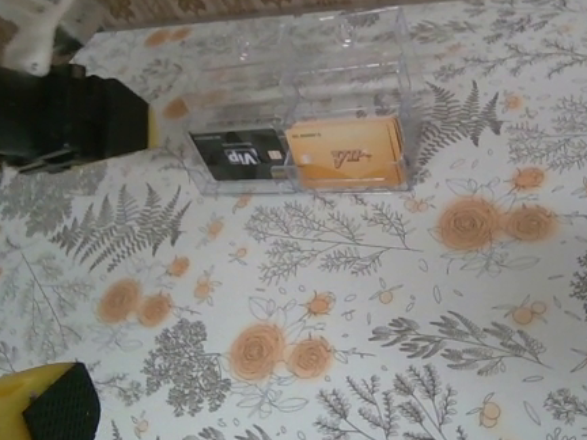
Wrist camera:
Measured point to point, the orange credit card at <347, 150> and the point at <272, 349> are 157 millimeters apart.
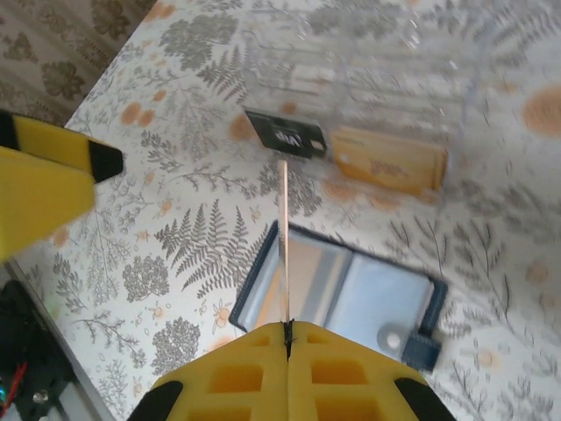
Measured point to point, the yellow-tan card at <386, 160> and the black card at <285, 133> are 102 millimeters apart.
